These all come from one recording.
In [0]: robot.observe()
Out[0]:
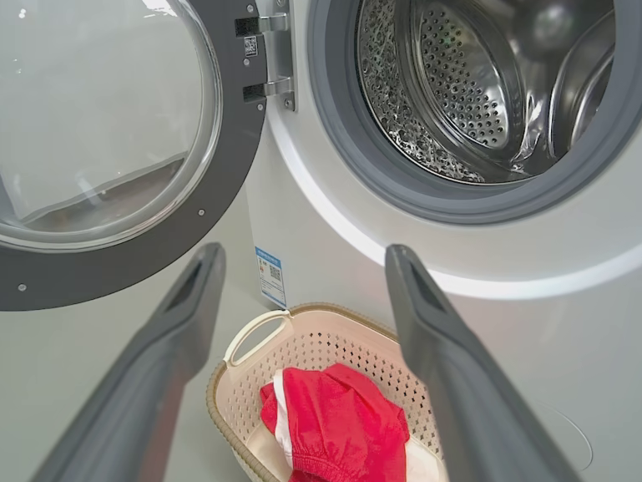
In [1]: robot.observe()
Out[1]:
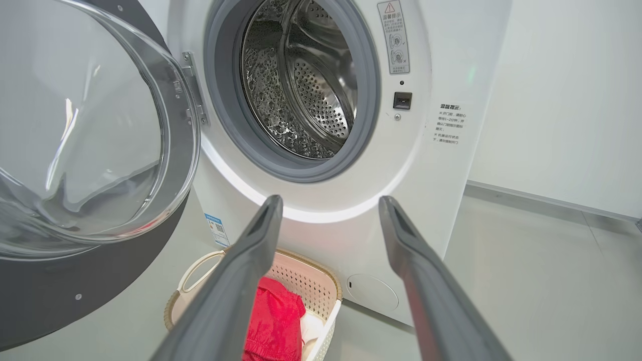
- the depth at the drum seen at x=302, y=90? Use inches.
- roughly 31.6 inches
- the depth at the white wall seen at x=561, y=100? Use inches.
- roughly 25.2 inches
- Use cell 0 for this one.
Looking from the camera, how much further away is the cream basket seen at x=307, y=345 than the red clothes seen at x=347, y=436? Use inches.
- roughly 5.0 inches
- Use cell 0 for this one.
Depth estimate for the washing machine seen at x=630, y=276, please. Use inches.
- roughly 13.5 inches
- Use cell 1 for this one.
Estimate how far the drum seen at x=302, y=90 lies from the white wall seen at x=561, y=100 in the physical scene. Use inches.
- roughly 29.3 inches
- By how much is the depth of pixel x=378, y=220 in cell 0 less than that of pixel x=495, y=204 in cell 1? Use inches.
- 15.0 inches
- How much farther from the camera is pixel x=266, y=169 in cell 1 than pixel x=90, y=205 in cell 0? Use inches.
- 4.2 inches
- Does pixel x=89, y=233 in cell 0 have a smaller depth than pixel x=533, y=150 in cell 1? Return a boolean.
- true
